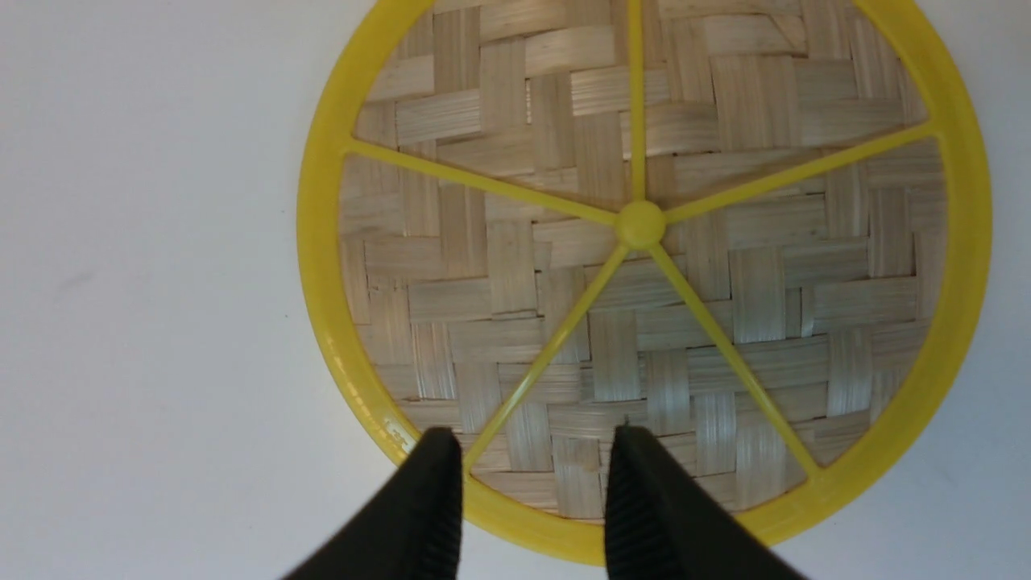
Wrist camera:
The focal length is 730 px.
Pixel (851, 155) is 21mm above the table.
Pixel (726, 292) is 28mm above the table.
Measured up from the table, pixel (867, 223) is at 20mm.
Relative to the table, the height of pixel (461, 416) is 19mm.
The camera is 247mm above the table.
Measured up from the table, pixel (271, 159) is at 0mm.
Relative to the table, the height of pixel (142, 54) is 0mm.
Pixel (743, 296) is 27mm above the table.
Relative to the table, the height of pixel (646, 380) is 26mm.
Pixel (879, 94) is 16mm above the table.
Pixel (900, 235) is 18mm above the table.
